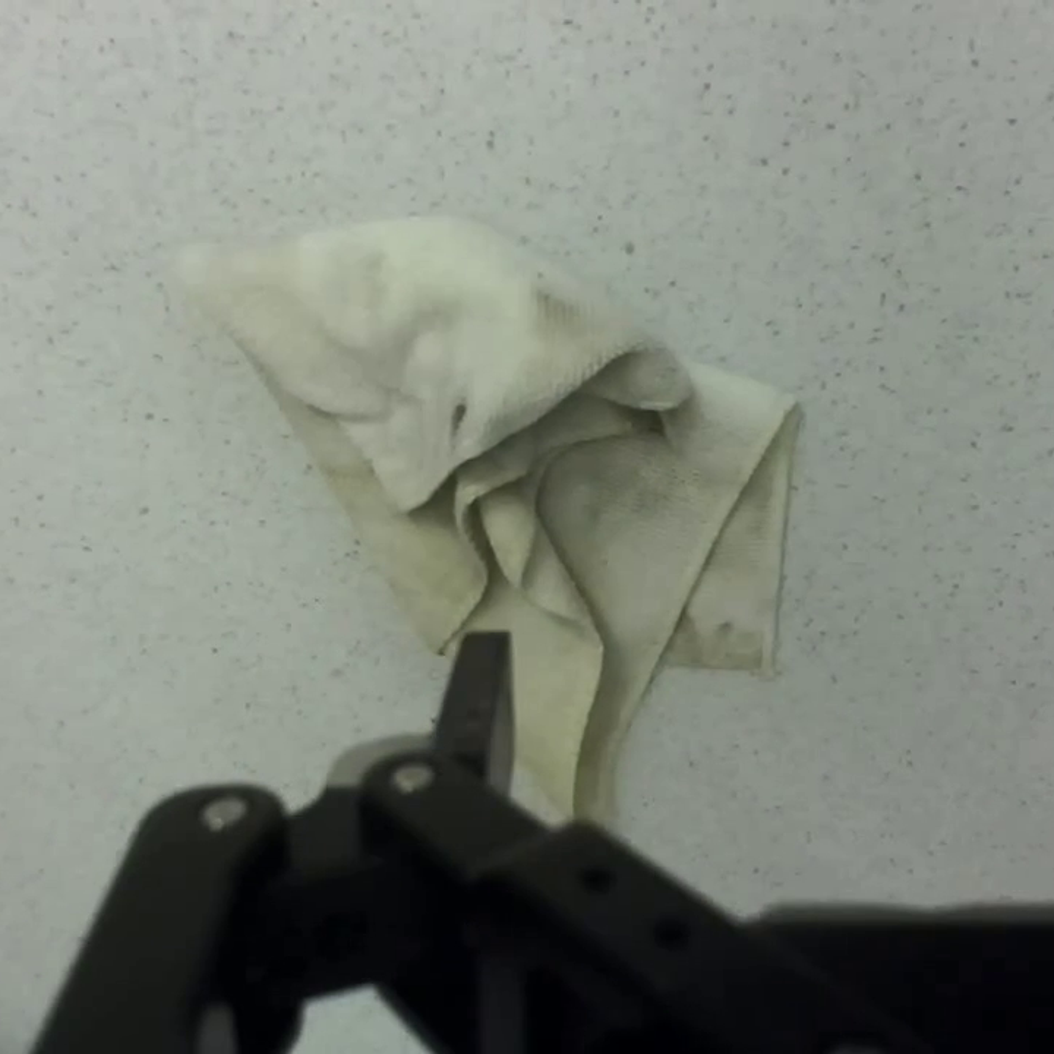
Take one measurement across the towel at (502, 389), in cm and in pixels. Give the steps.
Real size ≈ 18.1 cm
Edges: (371, 224), (723, 668)
Size in pixels = √((723 - 371)² + (668 - 224)²) = 567 px
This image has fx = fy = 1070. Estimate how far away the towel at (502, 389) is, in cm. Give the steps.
Depth = focal length · real size / size in pixels = 1070 · 18.1 / 567 = 34.2 cm
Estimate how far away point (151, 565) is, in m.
0.373
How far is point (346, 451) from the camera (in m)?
0.341
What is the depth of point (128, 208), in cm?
32.1
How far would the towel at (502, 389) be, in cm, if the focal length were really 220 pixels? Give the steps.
Depth = focal length · real size / size in pixels = 220 · 18.1 / 567 = 7.0 cm
